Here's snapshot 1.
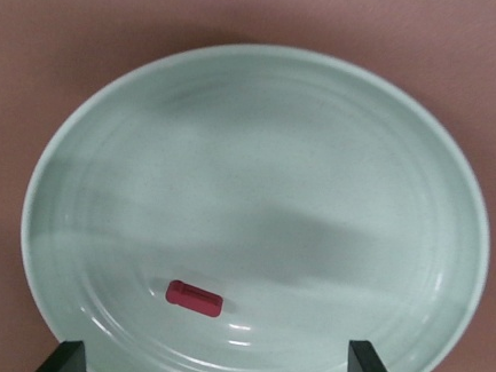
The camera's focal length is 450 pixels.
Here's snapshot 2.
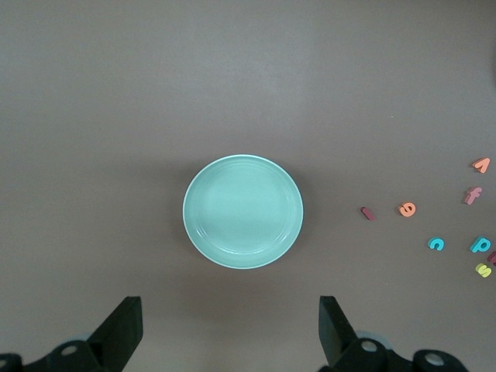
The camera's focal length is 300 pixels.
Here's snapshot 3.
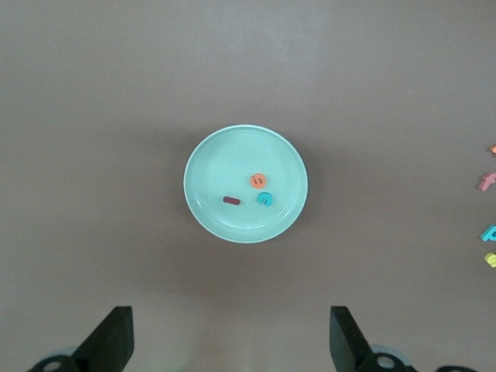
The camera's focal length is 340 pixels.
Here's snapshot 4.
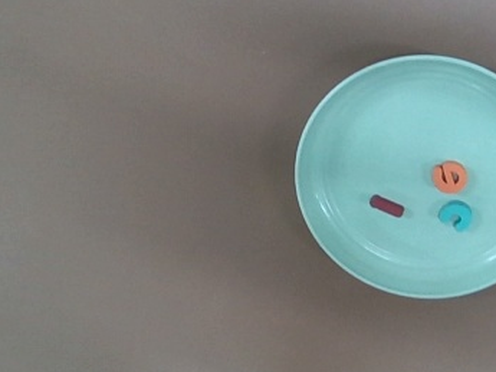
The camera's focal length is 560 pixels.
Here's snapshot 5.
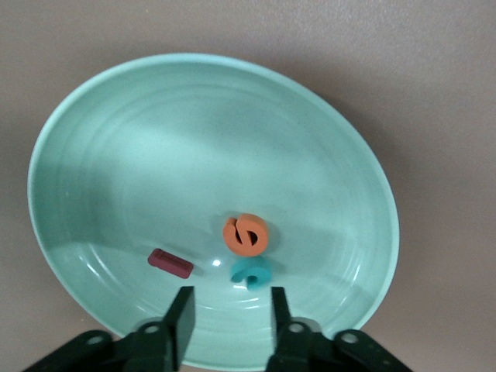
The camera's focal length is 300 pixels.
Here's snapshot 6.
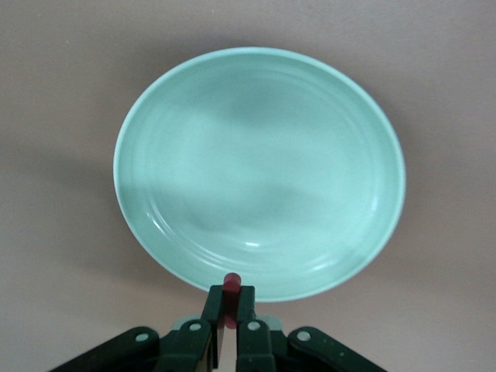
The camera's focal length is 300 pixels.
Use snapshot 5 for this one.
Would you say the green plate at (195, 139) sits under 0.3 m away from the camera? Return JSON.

{"result": true}

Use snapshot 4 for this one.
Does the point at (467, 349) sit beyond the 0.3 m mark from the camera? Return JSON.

{"result": true}

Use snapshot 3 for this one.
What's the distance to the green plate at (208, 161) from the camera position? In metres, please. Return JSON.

{"result_m": 0.550}

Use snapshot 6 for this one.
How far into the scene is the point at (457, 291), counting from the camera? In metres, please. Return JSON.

{"result_m": 0.267}

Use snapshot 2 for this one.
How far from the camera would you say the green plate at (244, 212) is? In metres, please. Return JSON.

{"result_m": 0.517}

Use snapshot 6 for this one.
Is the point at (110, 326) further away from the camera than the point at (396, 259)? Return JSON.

{"result": true}

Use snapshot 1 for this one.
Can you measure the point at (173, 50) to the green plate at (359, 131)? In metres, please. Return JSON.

{"result_m": 0.083}

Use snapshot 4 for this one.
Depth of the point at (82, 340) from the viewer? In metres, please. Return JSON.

{"result_m": 0.633}

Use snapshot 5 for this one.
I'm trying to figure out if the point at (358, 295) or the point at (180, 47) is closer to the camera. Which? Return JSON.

{"result": "point at (180, 47)"}

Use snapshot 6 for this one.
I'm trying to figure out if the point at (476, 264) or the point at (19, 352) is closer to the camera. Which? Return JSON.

{"result": "point at (476, 264)"}

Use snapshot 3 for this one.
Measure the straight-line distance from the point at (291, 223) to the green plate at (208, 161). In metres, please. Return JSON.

{"result_m": 0.169}

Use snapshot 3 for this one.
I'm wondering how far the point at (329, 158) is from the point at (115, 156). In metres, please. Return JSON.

{"result_m": 0.349}

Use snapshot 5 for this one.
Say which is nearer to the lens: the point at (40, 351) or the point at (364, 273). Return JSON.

{"result": "point at (364, 273)"}

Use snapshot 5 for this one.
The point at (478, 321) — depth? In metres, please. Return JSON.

{"result_m": 0.192}

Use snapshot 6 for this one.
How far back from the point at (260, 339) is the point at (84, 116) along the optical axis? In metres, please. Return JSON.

{"result_m": 0.107}

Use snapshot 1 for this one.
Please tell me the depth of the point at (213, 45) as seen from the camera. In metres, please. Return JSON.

{"result_m": 0.177}

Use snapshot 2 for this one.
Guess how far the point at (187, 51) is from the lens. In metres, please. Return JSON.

{"result_m": 0.458}

